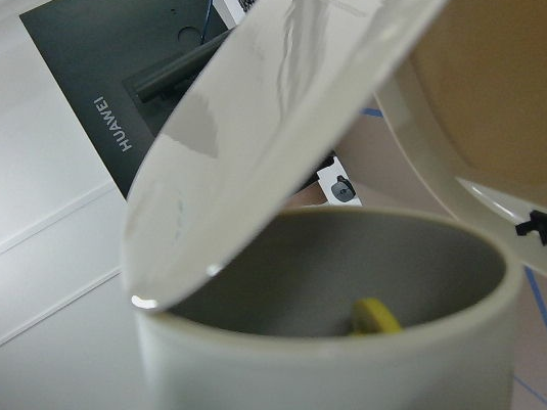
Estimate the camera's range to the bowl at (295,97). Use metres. I'd estimate 0.092 metres.
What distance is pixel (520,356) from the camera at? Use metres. Its depth is about 0.577 metres.
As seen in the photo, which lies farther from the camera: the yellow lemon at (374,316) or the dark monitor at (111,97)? The dark monitor sits farther back.
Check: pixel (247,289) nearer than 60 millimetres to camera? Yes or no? no
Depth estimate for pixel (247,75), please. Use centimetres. Estimated at 11.7 centimetres.
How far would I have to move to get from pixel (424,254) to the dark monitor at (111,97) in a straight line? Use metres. Roughly 0.809 metres.
